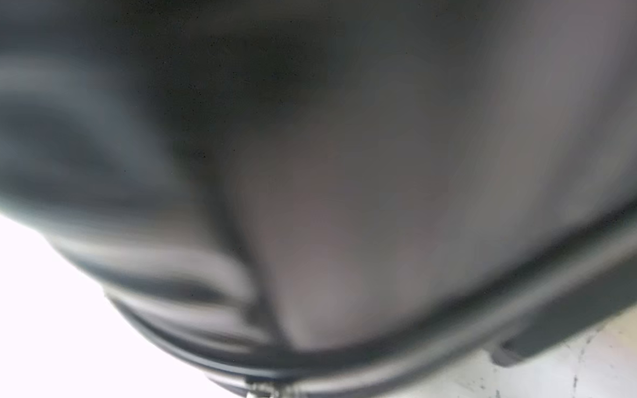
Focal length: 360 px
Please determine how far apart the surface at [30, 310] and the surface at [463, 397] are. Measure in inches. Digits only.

11.3

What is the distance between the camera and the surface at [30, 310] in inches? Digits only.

9.0

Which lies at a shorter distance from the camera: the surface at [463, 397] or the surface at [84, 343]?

surface at [463, 397]

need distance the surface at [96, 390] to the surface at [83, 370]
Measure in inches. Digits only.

0.7

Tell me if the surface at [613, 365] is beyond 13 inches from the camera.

No.

